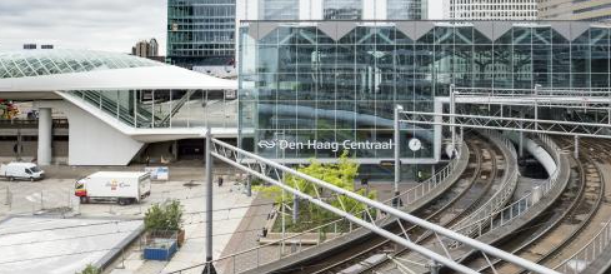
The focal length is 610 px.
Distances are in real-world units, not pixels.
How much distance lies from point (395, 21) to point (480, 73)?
787 centimetres

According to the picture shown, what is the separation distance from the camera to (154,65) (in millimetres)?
61735

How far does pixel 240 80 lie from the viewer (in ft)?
148

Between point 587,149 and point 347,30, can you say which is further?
point 587,149

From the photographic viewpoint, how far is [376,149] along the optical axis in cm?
4525

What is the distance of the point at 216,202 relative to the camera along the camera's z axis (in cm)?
4064

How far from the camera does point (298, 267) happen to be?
774 inches

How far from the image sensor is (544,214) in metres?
29.9

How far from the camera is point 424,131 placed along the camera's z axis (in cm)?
4564

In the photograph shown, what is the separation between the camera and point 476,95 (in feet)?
154

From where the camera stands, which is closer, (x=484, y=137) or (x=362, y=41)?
(x=362, y=41)

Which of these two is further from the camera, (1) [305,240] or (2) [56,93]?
(2) [56,93]

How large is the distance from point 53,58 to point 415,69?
115 ft

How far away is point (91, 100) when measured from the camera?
5589cm

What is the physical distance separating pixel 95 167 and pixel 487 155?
3503 centimetres

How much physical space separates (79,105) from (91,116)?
6.52ft

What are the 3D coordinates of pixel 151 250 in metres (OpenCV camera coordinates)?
(-7.12, 5.27, 27.68)

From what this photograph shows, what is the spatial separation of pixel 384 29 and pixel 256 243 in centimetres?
2195

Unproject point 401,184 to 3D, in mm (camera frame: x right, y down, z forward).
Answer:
(7058, 3518, 45817)

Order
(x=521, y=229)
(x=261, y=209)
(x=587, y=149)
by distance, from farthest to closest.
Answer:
1. (x=587, y=149)
2. (x=261, y=209)
3. (x=521, y=229)

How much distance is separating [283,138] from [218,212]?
965cm

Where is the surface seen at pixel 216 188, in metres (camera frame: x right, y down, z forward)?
(-6.80, 3.92, 46.22)

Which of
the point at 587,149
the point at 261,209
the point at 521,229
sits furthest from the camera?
the point at 587,149
